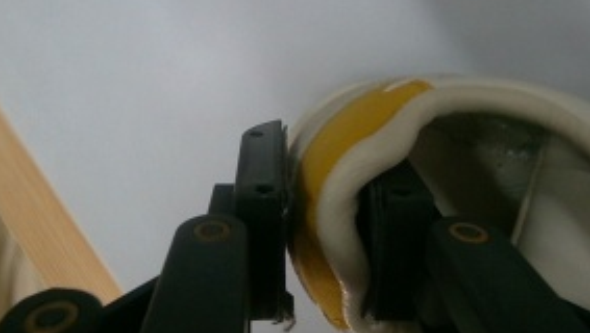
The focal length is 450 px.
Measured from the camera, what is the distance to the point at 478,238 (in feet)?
0.243

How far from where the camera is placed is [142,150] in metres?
0.146

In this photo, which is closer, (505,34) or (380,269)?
(380,269)

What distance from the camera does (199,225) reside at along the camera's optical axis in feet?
0.242

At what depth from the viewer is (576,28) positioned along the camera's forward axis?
12.7cm

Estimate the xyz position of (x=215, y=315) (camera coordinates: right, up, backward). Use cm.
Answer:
(-1.0, -1.8, -5.6)

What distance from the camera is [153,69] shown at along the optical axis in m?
0.141

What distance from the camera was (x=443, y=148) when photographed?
11.8cm

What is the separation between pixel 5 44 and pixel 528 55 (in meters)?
0.165

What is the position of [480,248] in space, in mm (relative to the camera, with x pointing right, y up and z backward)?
(28, -12, -71)

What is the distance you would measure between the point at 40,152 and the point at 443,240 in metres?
0.136

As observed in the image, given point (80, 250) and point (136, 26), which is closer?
point (136, 26)

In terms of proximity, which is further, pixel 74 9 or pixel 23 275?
pixel 23 275

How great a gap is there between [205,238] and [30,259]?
0.495 feet

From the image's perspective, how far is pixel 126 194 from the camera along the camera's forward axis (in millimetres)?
149

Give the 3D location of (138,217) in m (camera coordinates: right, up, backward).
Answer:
(-0.052, -0.017, -0.149)

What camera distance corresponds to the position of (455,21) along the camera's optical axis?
0.130m

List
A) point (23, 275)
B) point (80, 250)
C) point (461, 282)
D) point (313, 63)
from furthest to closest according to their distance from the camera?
point (23, 275)
point (80, 250)
point (313, 63)
point (461, 282)

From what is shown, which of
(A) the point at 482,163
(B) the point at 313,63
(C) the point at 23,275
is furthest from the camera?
(C) the point at 23,275

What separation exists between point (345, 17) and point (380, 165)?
0.207 ft

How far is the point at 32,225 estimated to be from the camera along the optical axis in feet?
0.592

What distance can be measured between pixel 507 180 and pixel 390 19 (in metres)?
0.055
